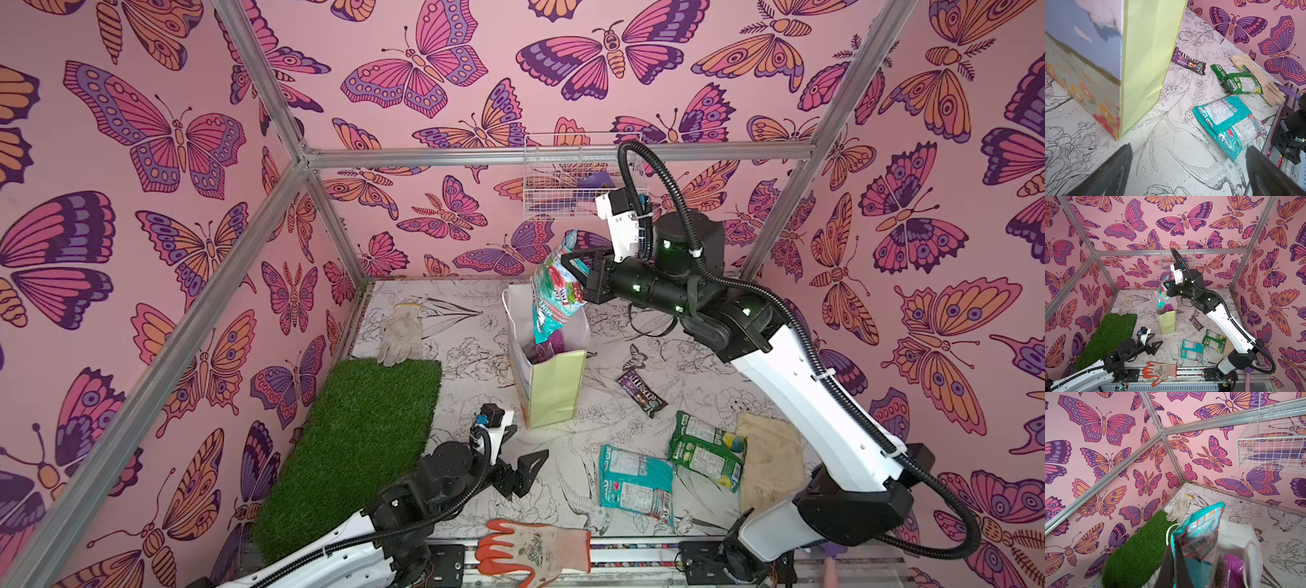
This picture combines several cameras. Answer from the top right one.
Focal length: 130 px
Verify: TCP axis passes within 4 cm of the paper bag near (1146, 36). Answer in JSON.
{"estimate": false}
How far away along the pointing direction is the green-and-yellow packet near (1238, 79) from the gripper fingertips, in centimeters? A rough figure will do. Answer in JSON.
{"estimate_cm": 31}
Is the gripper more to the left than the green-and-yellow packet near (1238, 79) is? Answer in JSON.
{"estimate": true}
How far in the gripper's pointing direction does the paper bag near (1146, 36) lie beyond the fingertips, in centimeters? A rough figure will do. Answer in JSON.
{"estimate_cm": 8}
